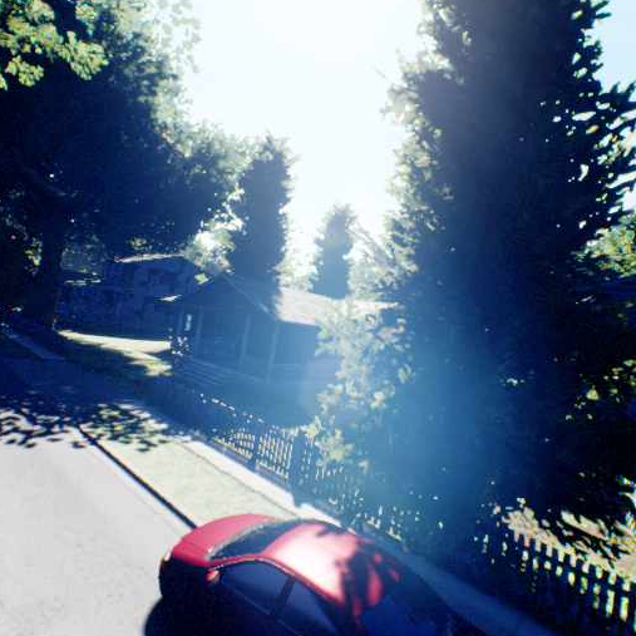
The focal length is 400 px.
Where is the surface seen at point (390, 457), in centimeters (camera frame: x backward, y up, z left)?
(-769, -259, -139)

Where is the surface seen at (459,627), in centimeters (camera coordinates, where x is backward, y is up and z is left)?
(-519, -384, -178)

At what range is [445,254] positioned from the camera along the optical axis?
7.83m

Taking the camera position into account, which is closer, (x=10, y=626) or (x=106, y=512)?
(x=10, y=626)

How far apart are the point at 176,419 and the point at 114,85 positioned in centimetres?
2405

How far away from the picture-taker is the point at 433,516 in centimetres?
659

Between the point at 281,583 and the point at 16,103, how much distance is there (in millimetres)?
32025

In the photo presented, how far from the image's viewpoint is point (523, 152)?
7360 mm

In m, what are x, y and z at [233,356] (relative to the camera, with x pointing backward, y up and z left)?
(-31.49, -2.87, 6.40)

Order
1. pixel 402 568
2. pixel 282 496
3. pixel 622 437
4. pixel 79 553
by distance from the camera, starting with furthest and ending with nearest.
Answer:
pixel 282 496 > pixel 79 553 > pixel 622 437 > pixel 402 568

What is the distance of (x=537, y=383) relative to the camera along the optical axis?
7626 mm

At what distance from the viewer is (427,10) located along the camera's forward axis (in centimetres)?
829

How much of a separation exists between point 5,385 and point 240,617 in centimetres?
1731

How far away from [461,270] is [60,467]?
36.3 feet

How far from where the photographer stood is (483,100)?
7.54 meters

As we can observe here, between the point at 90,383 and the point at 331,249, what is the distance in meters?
27.2

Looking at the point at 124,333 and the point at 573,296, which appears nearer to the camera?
the point at 573,296

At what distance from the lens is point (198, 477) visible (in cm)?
1126

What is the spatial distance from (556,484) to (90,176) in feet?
103

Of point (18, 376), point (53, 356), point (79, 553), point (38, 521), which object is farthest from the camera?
point (53, 356)

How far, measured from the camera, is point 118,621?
247 inches

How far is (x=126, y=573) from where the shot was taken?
730 cm

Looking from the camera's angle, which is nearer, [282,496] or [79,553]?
[79,553]
